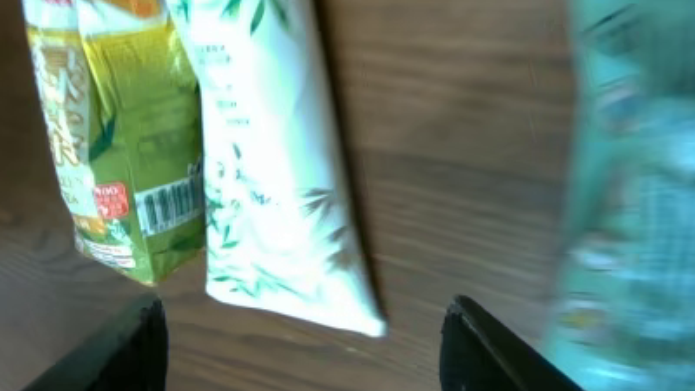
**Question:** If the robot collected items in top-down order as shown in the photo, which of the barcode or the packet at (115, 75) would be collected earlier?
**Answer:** the packet

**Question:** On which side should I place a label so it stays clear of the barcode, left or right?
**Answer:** right

